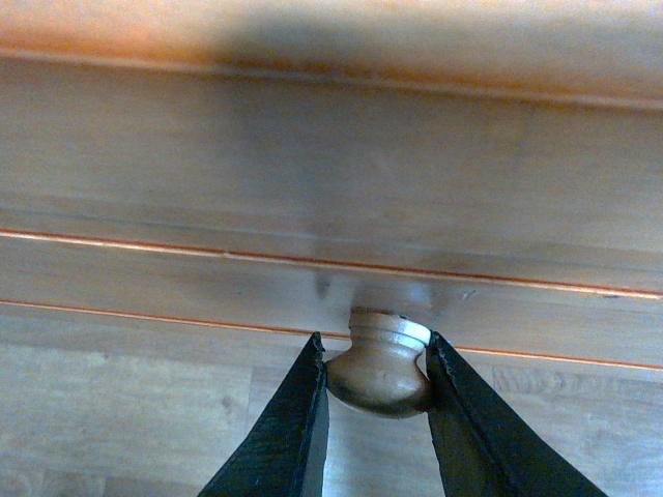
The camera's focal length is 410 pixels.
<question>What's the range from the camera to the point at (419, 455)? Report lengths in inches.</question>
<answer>14.9 in</answer>
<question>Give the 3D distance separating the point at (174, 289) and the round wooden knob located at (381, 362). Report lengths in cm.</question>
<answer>4.6 cm</answer>
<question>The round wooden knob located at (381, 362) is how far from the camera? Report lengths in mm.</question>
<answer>85 mm</answer>
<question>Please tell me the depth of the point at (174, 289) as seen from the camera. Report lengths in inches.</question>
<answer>3.4 in</answer>
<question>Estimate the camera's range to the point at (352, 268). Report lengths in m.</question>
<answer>0.070 m</answer>
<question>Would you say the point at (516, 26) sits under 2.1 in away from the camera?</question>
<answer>yes</answer>
